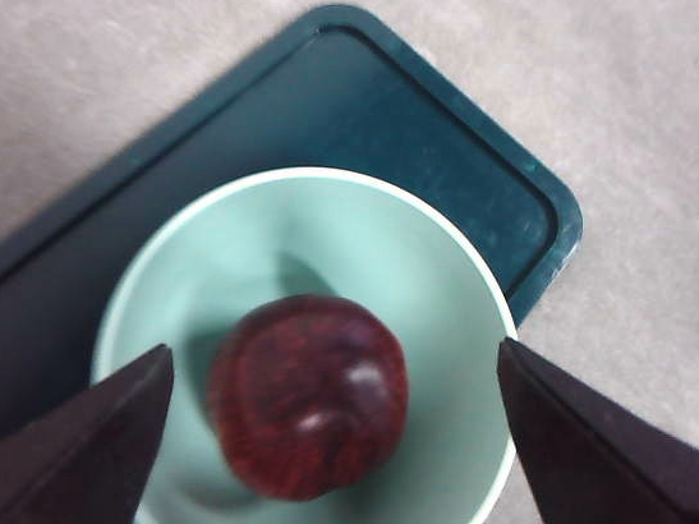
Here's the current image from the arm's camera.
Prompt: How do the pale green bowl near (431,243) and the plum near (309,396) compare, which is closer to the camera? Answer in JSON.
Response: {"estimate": "plum"}

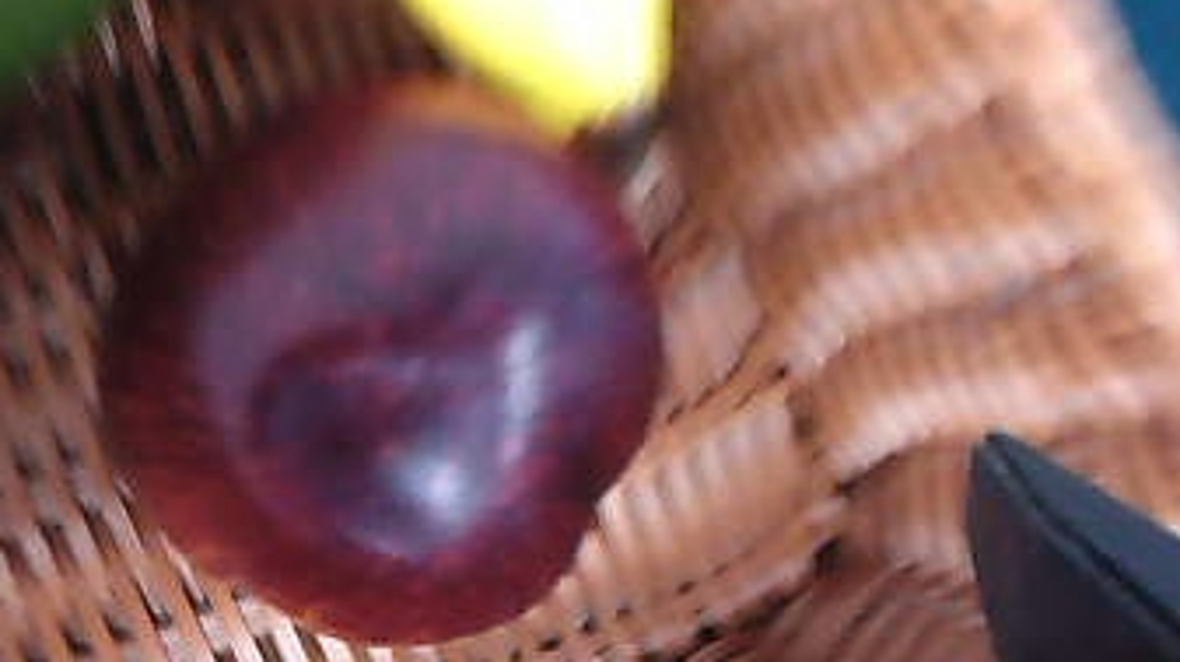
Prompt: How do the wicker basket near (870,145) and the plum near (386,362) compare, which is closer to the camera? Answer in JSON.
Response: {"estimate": "plum"}

